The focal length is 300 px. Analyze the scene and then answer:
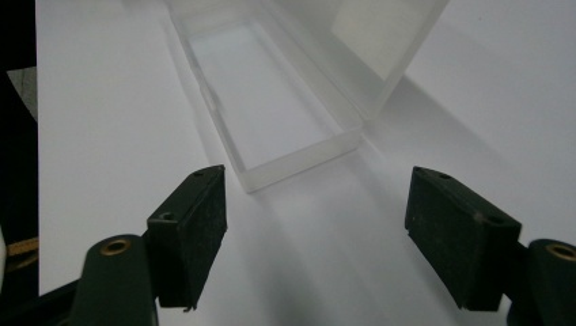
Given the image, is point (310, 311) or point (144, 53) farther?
point (144, 53)

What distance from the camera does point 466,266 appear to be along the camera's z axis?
7.1 cm

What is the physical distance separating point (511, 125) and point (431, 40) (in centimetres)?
9.0

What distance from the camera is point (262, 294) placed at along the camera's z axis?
124 millimetres

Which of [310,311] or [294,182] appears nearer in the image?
[310,311]

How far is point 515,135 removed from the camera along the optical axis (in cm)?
16.3

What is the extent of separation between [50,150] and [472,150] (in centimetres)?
25.1

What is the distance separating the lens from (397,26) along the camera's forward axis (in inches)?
5.23

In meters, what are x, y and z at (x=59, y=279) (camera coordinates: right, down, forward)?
(-0.105, 0.054, 0.135)

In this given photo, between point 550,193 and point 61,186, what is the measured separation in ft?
0.842

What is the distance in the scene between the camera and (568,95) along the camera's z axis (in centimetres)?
17.7

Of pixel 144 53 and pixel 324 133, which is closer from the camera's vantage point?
pixel 324 133

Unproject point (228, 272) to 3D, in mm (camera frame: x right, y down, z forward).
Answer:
(-26, 49, 131)

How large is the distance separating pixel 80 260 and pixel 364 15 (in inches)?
7.25

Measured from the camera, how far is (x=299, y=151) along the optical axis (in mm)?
145

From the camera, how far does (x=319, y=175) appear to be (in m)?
0.157

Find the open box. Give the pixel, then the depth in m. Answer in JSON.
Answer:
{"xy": [272, 102], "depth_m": 0.193}

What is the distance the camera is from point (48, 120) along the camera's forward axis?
0.202m
